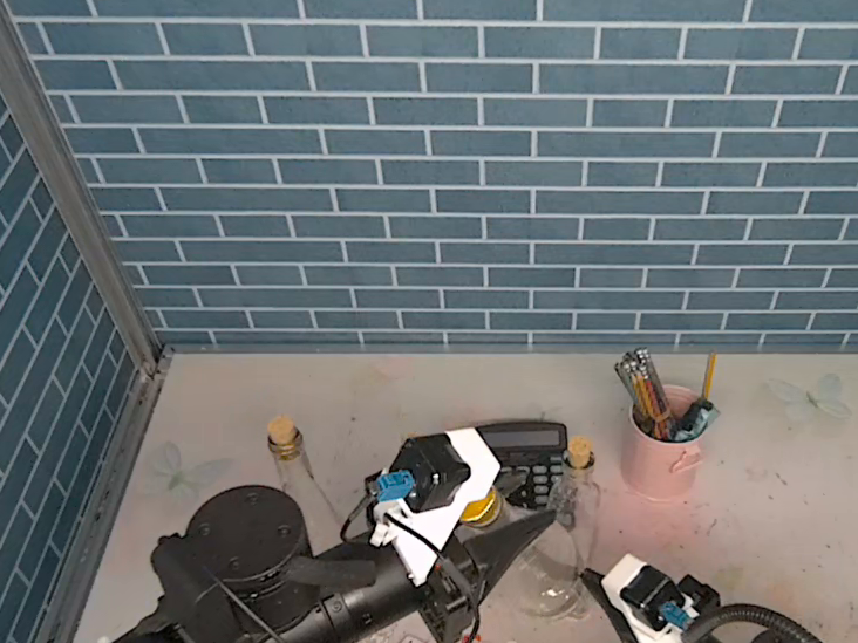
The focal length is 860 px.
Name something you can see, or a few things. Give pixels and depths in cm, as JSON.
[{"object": "pens in bucket", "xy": [635, 369], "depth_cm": 97.0}]
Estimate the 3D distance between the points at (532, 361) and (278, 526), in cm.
87.7
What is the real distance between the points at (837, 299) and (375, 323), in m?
0.654
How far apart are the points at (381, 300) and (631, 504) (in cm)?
45.5
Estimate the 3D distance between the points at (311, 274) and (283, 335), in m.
0.128
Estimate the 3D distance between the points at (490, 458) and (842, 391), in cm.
87.2
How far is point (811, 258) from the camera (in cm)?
115.6
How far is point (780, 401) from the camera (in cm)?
118.9
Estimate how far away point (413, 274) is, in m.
1.171
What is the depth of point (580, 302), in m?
1.209
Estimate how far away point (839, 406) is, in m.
1.184
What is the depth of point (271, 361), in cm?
122.9
